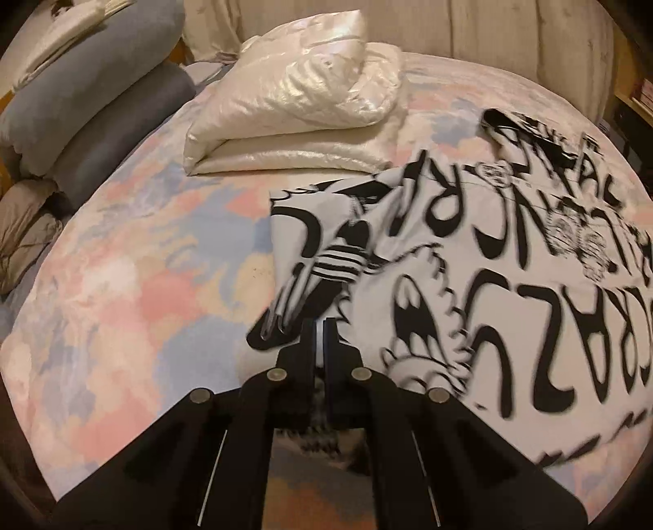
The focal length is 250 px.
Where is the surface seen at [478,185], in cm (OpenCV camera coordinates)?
(17.4, -8.1, 23.3)

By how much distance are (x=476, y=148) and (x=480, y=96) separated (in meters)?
0.339

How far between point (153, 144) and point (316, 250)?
1.884 feet

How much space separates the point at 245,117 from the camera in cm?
27.0

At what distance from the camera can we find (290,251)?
0.669 feet

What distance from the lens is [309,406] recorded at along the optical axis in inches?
2.51

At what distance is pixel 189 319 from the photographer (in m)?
0.194

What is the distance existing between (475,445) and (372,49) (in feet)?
1.698

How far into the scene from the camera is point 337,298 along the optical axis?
169 millimetres

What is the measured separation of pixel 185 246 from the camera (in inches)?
9.84

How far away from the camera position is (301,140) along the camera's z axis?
0.956ft

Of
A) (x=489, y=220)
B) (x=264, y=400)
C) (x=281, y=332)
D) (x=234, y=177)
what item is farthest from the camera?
(x=234, y=177)

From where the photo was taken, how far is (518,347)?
5.58 inches

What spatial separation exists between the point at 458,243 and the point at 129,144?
865 mm

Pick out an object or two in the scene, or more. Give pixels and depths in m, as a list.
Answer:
- folded shiny cream quilted jacket (302, 102): 0.252 m
- pastel bedspread (135, 294): 0.217 m

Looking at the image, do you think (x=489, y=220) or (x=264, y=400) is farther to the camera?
(x=489, y=220)

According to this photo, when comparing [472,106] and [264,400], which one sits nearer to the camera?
[264,400]

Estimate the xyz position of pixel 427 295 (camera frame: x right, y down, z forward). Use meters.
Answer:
(0.080, 0.028, 0.177)
